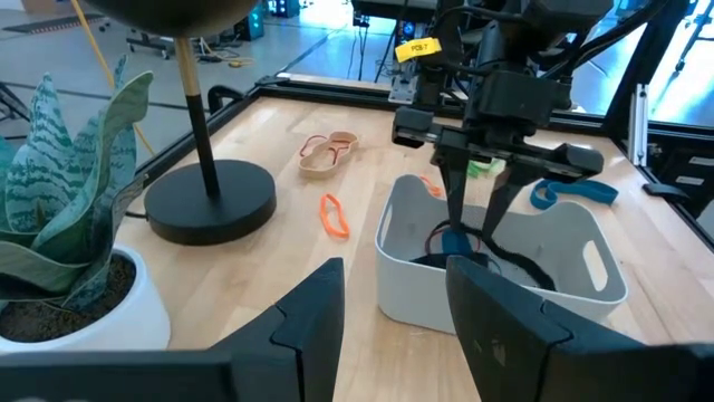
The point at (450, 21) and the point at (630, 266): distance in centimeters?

47.2

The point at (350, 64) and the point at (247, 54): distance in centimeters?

118.5

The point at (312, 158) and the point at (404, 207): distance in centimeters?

23.4

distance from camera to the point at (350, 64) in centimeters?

351.6

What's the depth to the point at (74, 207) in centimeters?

17.9

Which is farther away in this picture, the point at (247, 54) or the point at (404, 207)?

point at (247, 54)

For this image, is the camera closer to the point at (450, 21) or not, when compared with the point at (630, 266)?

no

